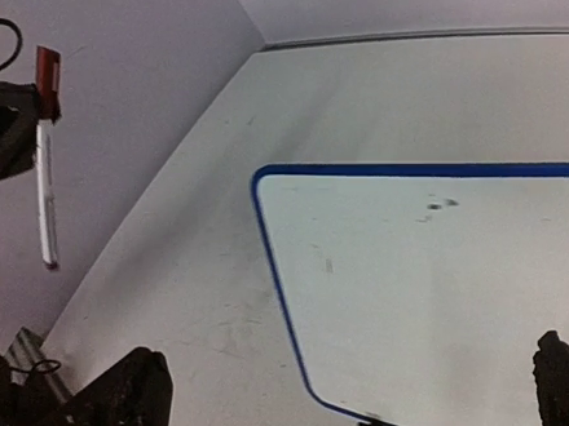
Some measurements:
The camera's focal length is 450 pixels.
The separation between the fingertips and the whiteboard at (424, 278) measures 15.3 cm.
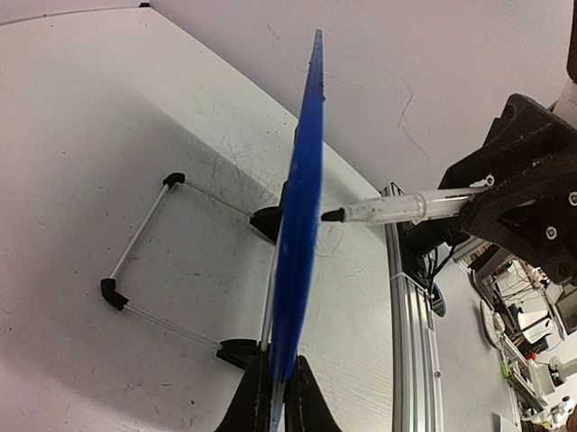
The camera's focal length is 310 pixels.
The separation between the fingertips and the marker at (444, 202) measures 7.6 cm.
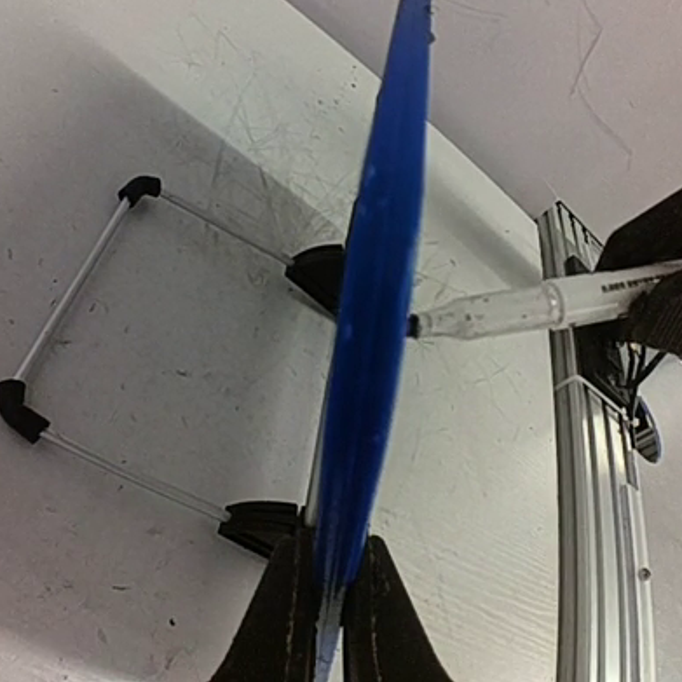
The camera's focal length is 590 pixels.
The separation between the fingertips and the marker at (588, 299) measures 6.6 cm.
